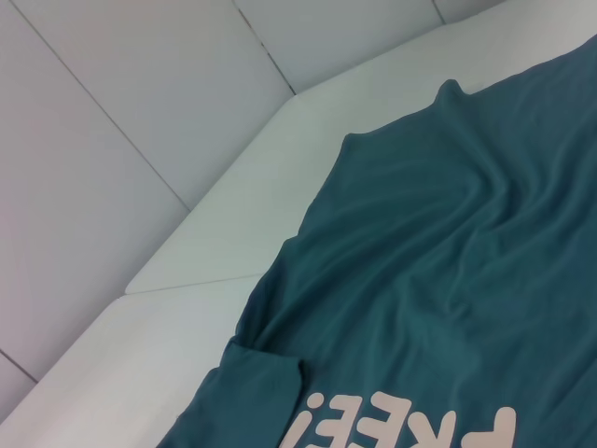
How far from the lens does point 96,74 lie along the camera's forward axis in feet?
3.149

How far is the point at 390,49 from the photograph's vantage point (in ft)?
3.511

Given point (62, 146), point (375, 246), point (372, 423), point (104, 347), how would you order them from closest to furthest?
point (372, 423) → point (375, 246) → point (104, 347) → point (62, 146)

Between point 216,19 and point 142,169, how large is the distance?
353 mm

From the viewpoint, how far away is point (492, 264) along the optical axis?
0.432 metres

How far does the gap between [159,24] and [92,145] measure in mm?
269

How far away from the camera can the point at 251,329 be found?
53.8 cm

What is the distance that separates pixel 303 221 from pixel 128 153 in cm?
44.8

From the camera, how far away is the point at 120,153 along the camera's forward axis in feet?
3.220

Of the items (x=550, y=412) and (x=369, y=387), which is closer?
(x=550, y=412)

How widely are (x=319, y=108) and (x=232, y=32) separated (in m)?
0.266

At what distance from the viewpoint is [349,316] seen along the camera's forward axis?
488mm

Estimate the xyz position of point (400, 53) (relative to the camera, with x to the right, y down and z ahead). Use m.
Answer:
(0.173, -0.309, 1.017)

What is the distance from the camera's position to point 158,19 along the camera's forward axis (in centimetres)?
104.3

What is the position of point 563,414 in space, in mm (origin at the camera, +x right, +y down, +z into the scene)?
(139, 101, 306)

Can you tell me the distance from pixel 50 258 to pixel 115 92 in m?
0.301

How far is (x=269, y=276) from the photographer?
60.7 cm

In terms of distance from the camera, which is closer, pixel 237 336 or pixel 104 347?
pixel 237 336

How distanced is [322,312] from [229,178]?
58.8 cm

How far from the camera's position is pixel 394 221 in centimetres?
56.7

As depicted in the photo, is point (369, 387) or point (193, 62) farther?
point (193, 62)

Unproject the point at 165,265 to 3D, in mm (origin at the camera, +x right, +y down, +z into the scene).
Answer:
(-218, 62, 893)

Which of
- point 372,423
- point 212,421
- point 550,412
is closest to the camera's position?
point 550,412
